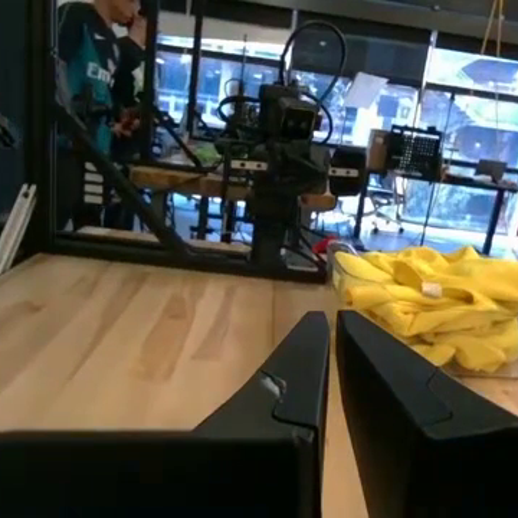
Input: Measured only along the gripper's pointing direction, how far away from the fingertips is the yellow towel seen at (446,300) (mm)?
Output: 367 mm
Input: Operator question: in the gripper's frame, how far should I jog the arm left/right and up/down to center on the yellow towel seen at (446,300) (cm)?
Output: right: 15.1 cm, then down: 17.0 cm
